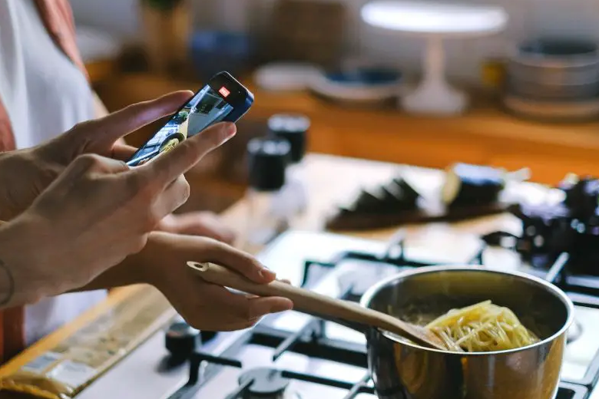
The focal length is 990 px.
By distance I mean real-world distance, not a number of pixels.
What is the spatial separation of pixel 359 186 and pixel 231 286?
823mm

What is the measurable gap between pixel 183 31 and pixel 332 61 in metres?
0.49

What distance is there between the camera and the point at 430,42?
2.78 m

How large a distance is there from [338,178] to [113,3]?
6.21 feet

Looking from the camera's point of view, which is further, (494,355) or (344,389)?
(344,389)

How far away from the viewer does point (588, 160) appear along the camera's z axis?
8.41 ft

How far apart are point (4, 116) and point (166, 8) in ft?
6.11

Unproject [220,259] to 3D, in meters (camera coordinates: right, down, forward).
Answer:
(-0.08, 0.07, 1.07)

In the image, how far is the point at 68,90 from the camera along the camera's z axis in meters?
1.50

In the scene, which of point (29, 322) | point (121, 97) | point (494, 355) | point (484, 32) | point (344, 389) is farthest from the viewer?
point (121, 97)

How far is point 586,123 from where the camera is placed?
2688mm

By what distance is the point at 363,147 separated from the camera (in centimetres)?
285

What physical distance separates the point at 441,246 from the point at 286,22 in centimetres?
175

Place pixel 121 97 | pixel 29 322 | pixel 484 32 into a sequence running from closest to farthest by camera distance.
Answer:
pixel 29 322, pixel 484 32, pixel 121 97

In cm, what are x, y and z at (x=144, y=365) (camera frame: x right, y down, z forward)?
(-19, 21, 123)

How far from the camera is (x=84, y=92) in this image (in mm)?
1532

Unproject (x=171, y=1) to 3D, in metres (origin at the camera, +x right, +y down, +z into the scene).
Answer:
(-0.41, -0.63, 3.13)

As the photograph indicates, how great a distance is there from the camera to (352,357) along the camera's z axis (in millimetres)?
1236

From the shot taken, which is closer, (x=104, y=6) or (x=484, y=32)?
(x=484, y=32)

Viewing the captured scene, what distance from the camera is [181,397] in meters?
1.14

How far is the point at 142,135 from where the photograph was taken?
309 centimetres

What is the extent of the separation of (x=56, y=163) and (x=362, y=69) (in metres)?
2.00

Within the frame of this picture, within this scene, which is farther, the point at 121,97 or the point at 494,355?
the point at 121,97
